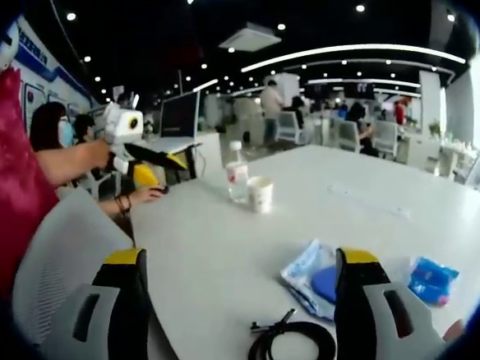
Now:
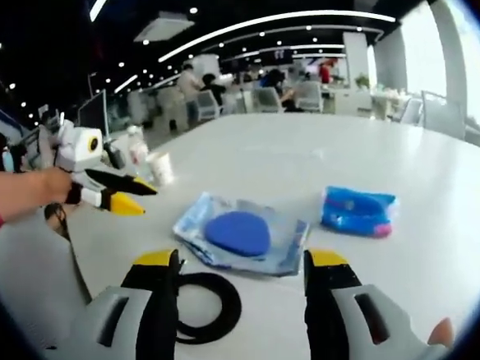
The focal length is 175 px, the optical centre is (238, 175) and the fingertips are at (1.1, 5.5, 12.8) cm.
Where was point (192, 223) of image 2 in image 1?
[301, 269]
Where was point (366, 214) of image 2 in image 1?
[436, 285]
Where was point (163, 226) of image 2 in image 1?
[266, 264]
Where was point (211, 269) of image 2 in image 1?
[315, 319]
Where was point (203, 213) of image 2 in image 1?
[311, 261]
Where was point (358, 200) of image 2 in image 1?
[435, 272]
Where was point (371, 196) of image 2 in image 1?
[445, 270]
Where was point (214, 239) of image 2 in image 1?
[320, 290]
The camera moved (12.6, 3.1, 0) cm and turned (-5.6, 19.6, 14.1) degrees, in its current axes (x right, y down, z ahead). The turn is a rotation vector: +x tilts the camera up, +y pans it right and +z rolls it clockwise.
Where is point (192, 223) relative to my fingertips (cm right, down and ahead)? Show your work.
In image 1: (301, 269)
Lens distortion: too large to triangulate
Estimated depth ~ 29.2 cm
Right of the camera ~ -8.0 cm
Down from the camera ~ 8.5 cm
Offset = (right, down, depth) - fingertips = (-8.0, 8.5, 29.2) - (1.1, 5.5, 12.8) = (-9.1, 3.0, 16.4) cm
Would closing now pinch that exact spot? no
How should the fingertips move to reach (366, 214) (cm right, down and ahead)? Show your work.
In image 1: (436, 285)
Lens distortion: too large to triangulate
Estimated depth ~ 22.1 cm
Right of the camera ~ 20.7 cm
Down from the camera ~ 6.3 cm
Offset = (right, down, depth) - fingertips = (20.7, 6.3, 22.1) - (1.1, 5.5, 12.8) = (19.6, 0.8, 9.3) cm
Would closing now pinch that exact spot? no
